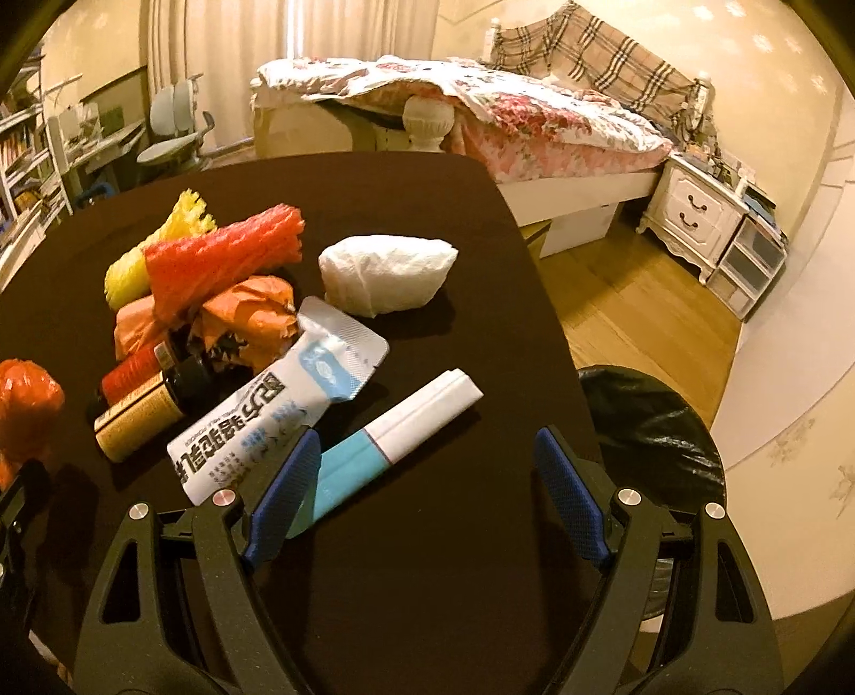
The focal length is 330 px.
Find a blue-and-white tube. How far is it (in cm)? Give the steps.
Pixel: (396, 433)
Edge pixels: (359, 430), (388, 469)
Span in the image = sqrt((388 - 359)**2 + (469 - 430)**2) = 49 px
Physical span ~ 1.7 cm
Depth = focal length * physical span / span in the image = 330 * 1.7 / 49 = 11.4 cm
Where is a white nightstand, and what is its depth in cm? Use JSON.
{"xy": [695, 209], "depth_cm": 118.8}
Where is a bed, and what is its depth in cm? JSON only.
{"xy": [508, 113], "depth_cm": 55.3}
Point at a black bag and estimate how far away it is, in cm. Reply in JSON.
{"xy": [647, 428], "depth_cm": 31.5}
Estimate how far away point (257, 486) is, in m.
0.074
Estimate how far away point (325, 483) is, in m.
0.105
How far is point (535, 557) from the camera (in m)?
0.098
